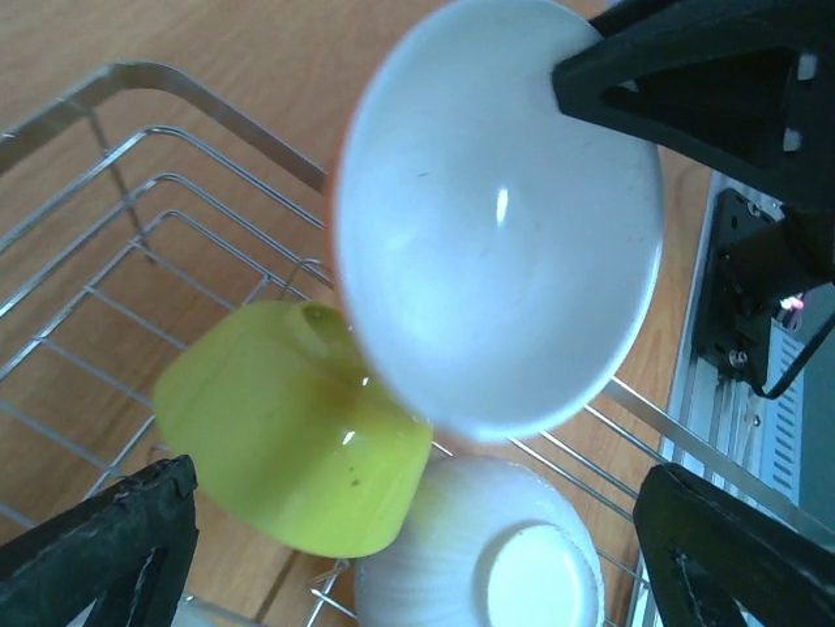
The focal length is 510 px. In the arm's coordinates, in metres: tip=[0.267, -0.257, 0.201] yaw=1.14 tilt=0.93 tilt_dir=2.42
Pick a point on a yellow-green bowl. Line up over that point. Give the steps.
Yellow-green bowl: at (300, 444)
Where the gripper would land: (329, 509)
Offset right in the picture ~ -0.011 m
Offset up in the picture ~ 0.019 m
Picture right, in the arm's axes = (cos(yaw), sin(yaw)) = (cos(1.14), sin(1.14)) = (0.418, 0.909)
Picture up, in the arm's axes = (-sin(yaw), cos(yaw)) = (-0.909, 0.418)
Move = offset right * picture right + offset up * picture up = -0.011 * (0.418, 0.909) + 0.019 * (-0.909, 0.418) = (-0.022, -0.002) m
New position = tip + move = (0.267, -0.257) + (-0.022, -0.002) = (0.245, -0.259) m
Distance to move = sqrt((-0.022)**2 + (-0.002)**2) = 0.022 m
Lined up to begin with (within 0.02 m)? 0.022 >= 0.02, so no
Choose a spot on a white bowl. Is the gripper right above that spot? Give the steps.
White bowl: at (497, 221)
Where the gripper would land: (329, 509)
Offset right in the picture ~ 0.045 m
Offset up in the picture ~ 0.097 m
Picture right, in the arm's axes = (cos(yaw), sin(yaw)) = (cos(1.14), sin(1.14)) = (0.418, 0.909)
Picture up, in the arm's axes = (-sin(yaw), cos(yaw)) = (-0.909, 0.418)
Move = offset right * picture right + offset up * picture up = 0.045 * (0.418, 0.909) + 0.097 * (-0.909, 0.418) = (-0.069, 0.081) m
New position = tip + move = (0.267, -0.257) + (-0.069, 0.081) = (0.198, -0.176) m
Distance to move = sqrt((-0.069)**2 + 0.081**2) = 0.106 m
Lined up (within 0.02 m)? 0.106 >= 0.02, so no
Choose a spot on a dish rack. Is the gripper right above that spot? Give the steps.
Dish rack: at (88, 358)
Where the gripper would land: (329, 509)
Offset right in the picture ~ -0.103 m
Offset up in the picture ~ 0.071 m
Picture right, in the arm's axes = (cos(yaw), sin(yaw)) = (cos(1.14), sin(1.14)) = (0.418, 0.909)
Picture up, in the arm's axes = (-sin(yaw), cos(yaw)) = (-0.909, 0.418)
Move = offset right * picture right + offset up * picture up = -0.103 * (0.418, 0.909) + 0.071 * (-0.909, 0.418) = (-0.108, -0.064) m
New position = tip + move = (0.267, -0.257) + (-0.108, -0.064) = (0.159, -0.321) m
Distance to move = sqrt((-0.108)**2 + (-0.064)**2) = 0.126 m
Lined up (within 0.02 m)? 0.126 >= 0.02, so no
